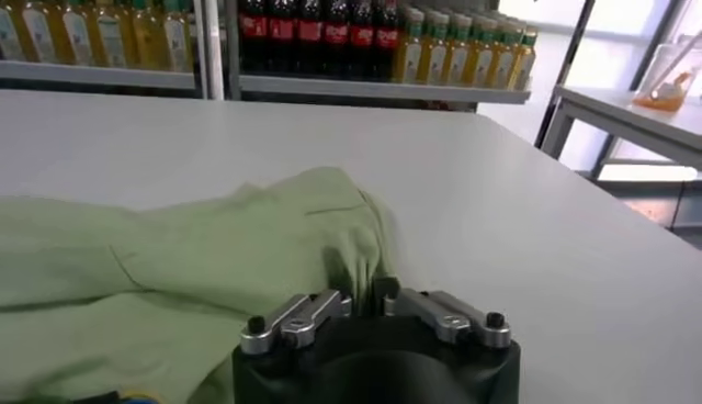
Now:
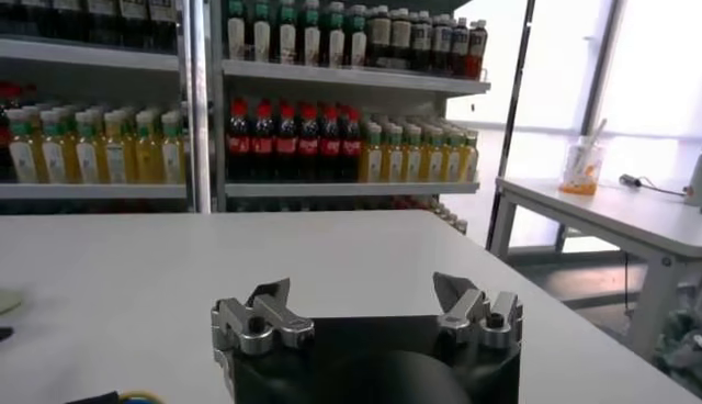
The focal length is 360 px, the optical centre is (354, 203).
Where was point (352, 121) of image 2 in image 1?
[389, 5]
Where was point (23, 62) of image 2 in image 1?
out of view
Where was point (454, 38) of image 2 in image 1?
out of view
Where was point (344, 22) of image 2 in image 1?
out of view
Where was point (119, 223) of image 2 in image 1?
[105, 104]
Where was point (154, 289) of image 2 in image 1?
[139, 185]
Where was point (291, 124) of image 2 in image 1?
[316, 4]
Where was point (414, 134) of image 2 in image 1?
[462, 26]
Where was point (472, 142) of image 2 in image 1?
[530, 40]
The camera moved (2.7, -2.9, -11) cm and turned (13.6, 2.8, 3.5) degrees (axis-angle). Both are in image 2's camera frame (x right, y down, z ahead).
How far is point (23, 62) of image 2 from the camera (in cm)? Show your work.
In image 1: out of view, so can't triangulate
Estimated depth ≈ 114.8 cm
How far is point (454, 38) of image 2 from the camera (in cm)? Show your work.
In image 1: out of view, so can't triangulate
Estimated depth ≈ 120.8 cm
